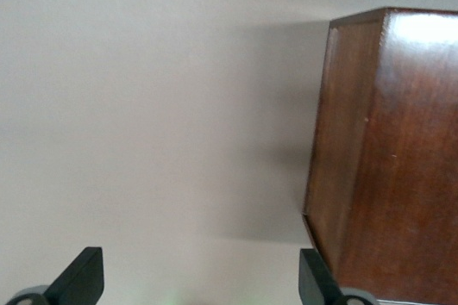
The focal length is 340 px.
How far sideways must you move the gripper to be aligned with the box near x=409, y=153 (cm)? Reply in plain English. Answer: To line the gripper up with the box near x=409, y=153, it needs to move 21.3 centimetres right.
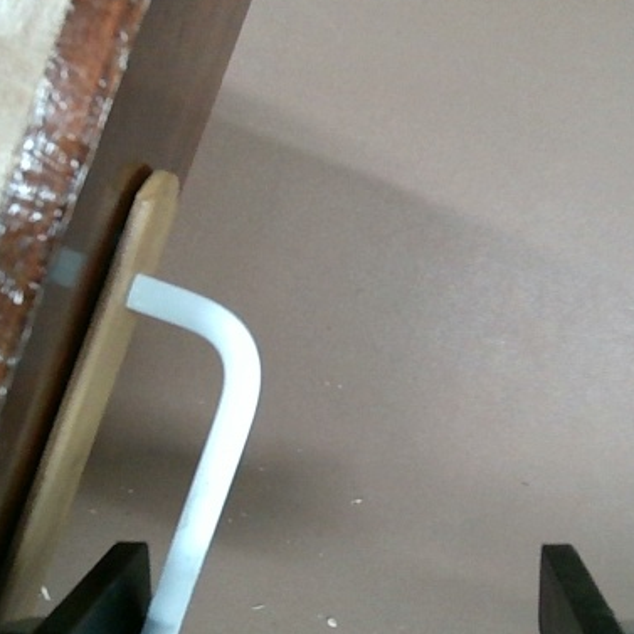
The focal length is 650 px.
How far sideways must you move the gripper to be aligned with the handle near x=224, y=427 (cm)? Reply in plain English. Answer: To line the gripper up with the handle near x=224, y=427, it needs to move 2.1 centimetres left.
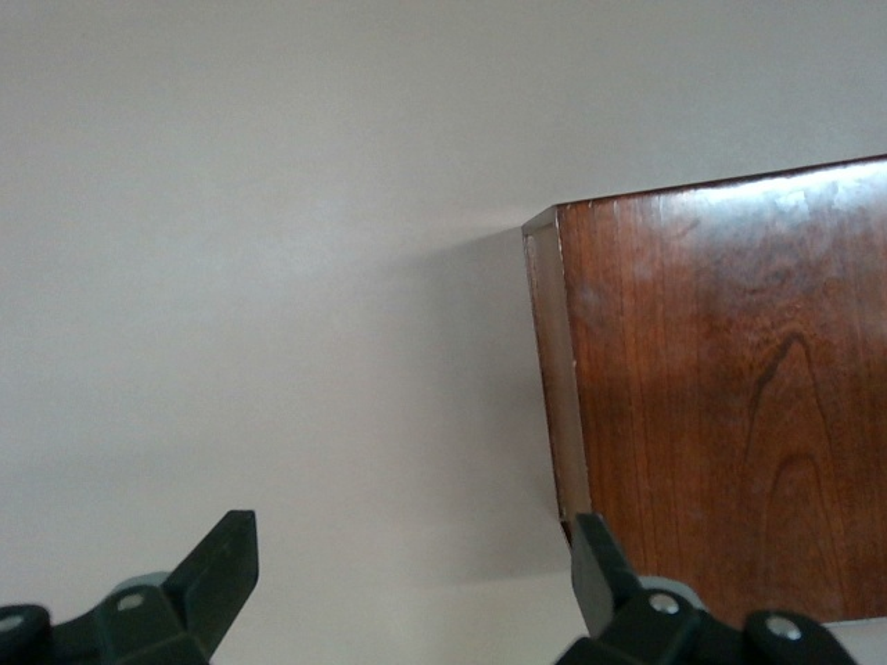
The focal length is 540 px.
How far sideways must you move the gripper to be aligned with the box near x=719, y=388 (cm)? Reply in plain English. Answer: To line the gripper up with the box near x=719, y=388, it needs to move 20.5 centimetres right.
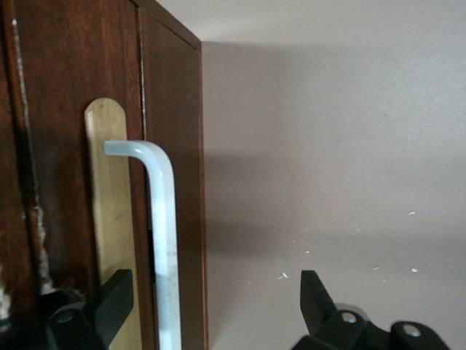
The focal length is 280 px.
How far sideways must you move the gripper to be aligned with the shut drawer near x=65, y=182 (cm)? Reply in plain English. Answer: To line the gripper up with the shut drawer near x=65, y=182, it needs to move 6.3 centimetres left.
